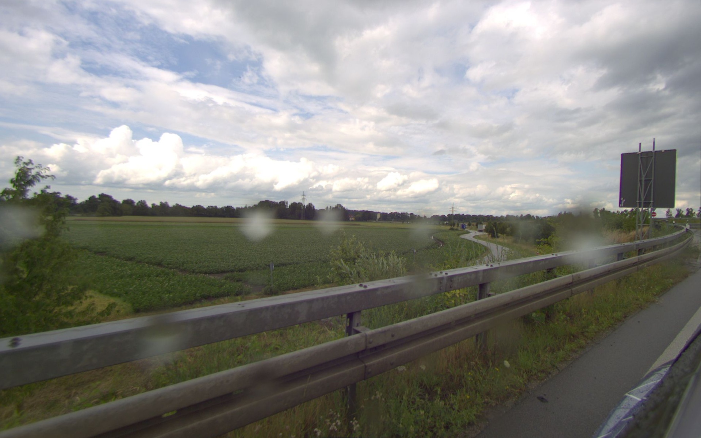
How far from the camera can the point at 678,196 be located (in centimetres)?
1550

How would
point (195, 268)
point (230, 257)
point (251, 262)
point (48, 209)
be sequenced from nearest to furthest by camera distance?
point (48, 209) < point (195, 268) < point (251, 262) < point (230, 257)

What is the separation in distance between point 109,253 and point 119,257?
345 cm

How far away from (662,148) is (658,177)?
1223 mm

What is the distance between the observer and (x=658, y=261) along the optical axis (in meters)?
8.86

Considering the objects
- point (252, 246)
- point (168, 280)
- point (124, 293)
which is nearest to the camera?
point (124, 293)

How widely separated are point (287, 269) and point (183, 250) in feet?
85.9

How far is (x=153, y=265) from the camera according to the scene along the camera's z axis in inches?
1689

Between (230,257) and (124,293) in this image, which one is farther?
(230,257)

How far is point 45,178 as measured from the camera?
8544 mm

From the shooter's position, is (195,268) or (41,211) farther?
(195,268)

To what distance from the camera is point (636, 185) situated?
1678 cm

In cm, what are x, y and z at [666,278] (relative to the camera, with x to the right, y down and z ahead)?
(728, 140, 823)

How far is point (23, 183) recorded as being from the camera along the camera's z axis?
26.8 feet

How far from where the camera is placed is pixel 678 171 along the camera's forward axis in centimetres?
1567

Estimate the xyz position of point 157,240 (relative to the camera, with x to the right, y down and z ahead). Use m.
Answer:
(-37.46, 4.93, 71.91)

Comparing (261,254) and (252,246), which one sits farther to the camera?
(252,246)

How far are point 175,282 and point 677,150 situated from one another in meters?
32.2

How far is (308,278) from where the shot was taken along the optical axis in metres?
32.6

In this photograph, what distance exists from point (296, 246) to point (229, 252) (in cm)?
1317

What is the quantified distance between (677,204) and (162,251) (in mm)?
55743

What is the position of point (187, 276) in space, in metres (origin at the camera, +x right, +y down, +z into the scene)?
(-13.68, 5.14, 31.39)

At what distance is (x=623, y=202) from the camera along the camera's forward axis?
56.1 feet
